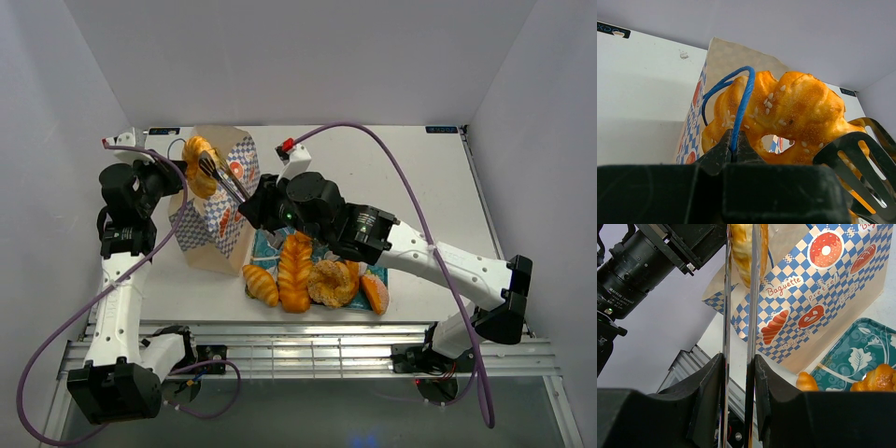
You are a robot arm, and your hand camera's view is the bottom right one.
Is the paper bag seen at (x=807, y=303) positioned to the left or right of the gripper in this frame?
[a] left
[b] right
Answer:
[b]
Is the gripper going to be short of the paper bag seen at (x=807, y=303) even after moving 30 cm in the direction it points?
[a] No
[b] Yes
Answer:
[a]
